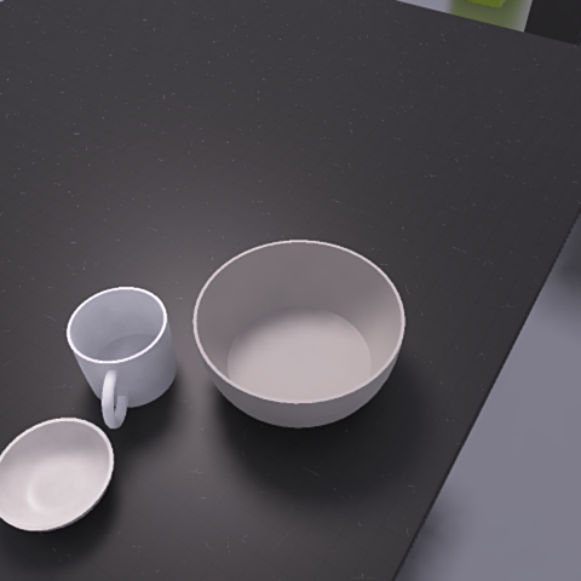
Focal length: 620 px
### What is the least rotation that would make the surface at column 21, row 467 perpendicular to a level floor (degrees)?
45

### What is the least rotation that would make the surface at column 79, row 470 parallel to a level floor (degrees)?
0

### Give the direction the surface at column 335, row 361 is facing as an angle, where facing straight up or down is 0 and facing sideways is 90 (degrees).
0

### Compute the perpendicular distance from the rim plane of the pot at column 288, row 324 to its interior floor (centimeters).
7.5

